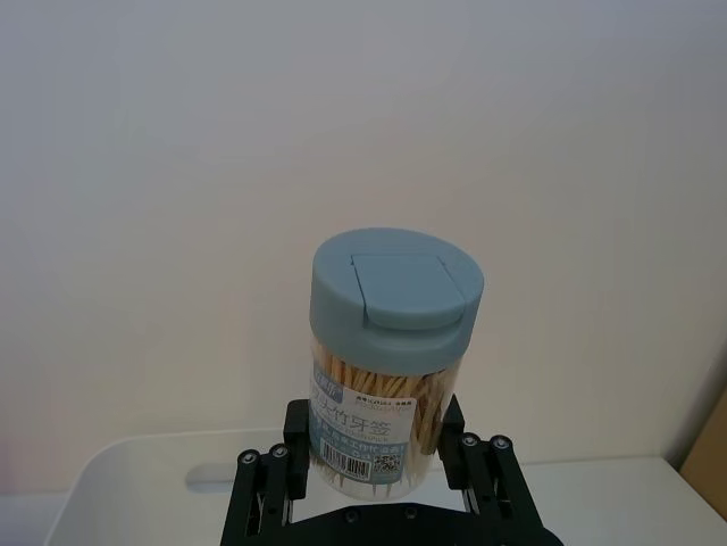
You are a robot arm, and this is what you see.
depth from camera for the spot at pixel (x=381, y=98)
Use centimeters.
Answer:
~30.4 cm
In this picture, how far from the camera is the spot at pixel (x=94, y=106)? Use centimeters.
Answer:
~28.0 cm
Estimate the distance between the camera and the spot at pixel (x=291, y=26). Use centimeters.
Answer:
~27.8 cm
